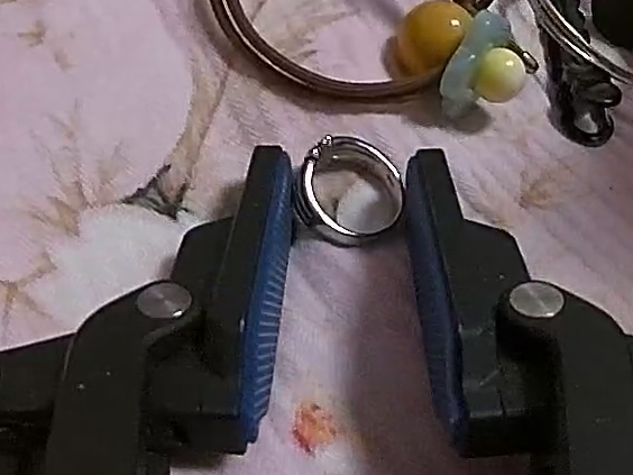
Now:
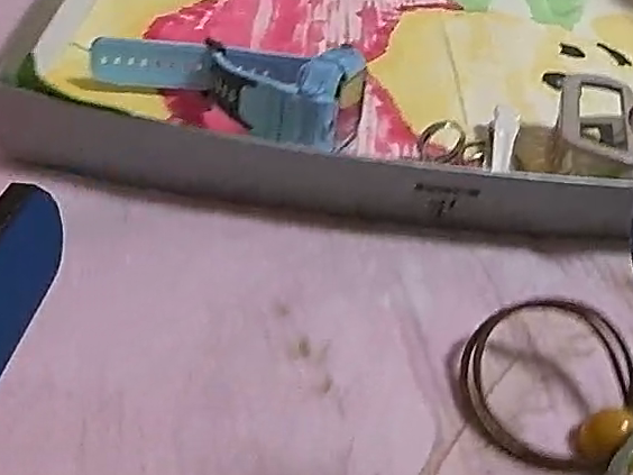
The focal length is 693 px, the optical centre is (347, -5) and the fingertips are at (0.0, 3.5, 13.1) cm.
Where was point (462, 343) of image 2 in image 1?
out of view
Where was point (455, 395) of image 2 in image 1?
[210, 19]
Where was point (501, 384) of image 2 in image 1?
out of view
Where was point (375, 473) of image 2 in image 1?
[116, 143]
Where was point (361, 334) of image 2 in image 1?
out of view
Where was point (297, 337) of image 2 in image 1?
out of view
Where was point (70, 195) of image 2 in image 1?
out of view
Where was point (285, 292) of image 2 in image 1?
out of view
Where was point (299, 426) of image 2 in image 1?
[8, 90]
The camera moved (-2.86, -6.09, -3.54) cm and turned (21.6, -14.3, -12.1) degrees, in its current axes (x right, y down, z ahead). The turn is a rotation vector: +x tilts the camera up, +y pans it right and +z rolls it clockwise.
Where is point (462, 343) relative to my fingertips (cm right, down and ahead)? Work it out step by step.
Match in image 1: out of view, so can't triangulate
Depth ≈ 19.0 cm
Right of the camera ≈ 3.5 cm
Down from the camera ≈ 10.6 cm
Offset = (right, down, depth) - fingertips = (3.5, 10.6, 19.0) - (0.0, 3.5, 13.1) = (3.5, 7.1, 5.9) cm
Between the fingers? no
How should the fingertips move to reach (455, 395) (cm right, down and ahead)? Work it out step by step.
Match in image 1: (210, 19)
Lens distortion: too large to triangulate
Depth ≈ 17.1 cm
Right of the camera ≈ 3.0 cm
Down from the camera ≈ 11.3 cm
Offset = (right, down, depth) - fingertips = (3.0, 11.3, 17.1) - (0.0, 3.5, 13.1) = (3.0, 7.8, 4.0) cm
Between the fingers? no
